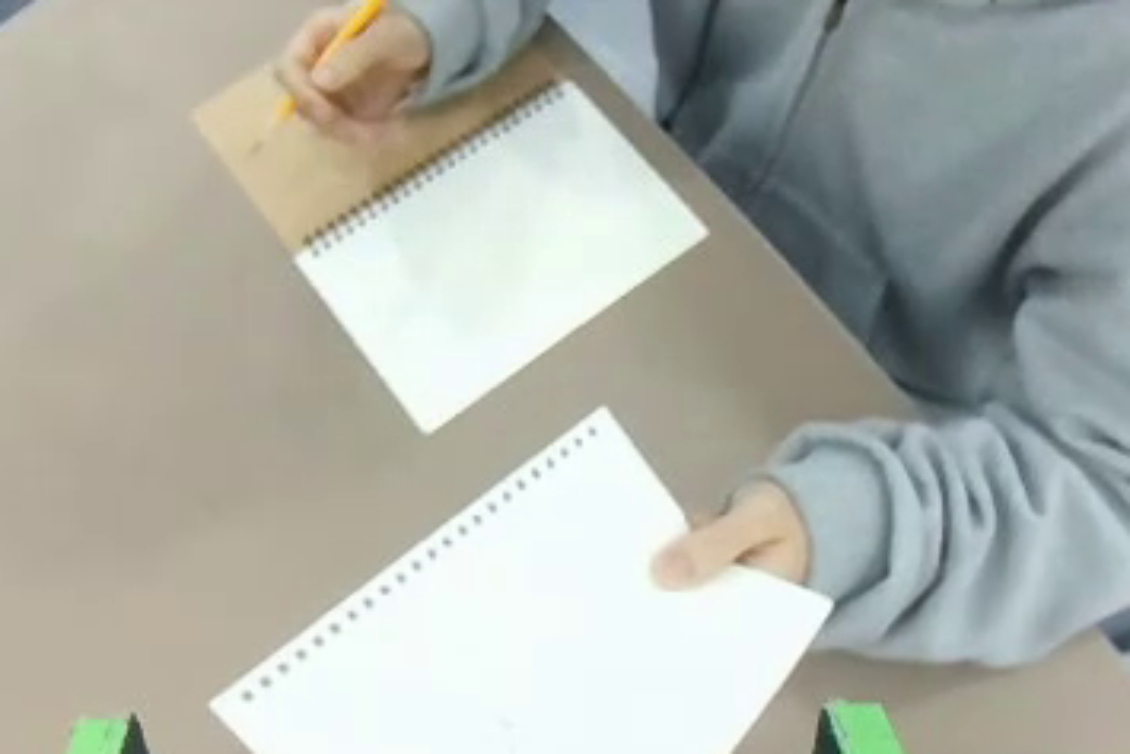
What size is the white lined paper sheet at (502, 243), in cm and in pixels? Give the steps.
True size ≈ 20.7 cm
Edges: (358, 345), (634, 151)
Apparent size = √((634 - 358)² + (345 - 151)²) = 337 px
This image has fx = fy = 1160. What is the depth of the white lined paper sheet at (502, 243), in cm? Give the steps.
Distance = focal length × true size / apparent size = 1160 × 20.7 / 337 = 71.3 cm
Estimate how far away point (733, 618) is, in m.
0.489
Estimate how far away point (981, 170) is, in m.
0.566
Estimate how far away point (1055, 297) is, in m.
0.563
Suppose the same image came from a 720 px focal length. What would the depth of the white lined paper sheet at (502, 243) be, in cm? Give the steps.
Distance = focal length × true size / apparent size = 720 × 20.7 / 337 = 44.2 cm
